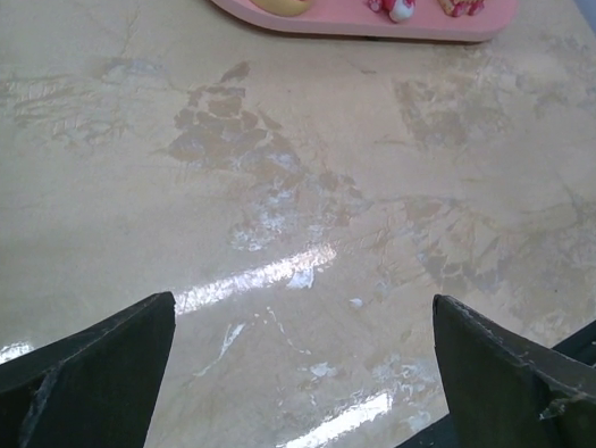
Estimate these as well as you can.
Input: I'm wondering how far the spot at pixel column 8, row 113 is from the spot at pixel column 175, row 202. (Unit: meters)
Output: roughly 0.127 m
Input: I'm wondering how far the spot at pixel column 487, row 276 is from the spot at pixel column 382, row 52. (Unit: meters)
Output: roughly 0.249 m
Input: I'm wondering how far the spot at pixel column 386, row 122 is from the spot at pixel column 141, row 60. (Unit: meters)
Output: roughly 0.222 m
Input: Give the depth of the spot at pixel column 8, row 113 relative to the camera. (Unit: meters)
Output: I'd estimate 0.319 m.
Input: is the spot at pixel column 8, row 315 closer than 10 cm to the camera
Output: No
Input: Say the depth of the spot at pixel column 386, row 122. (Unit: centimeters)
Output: Looks like 42.4 cm.
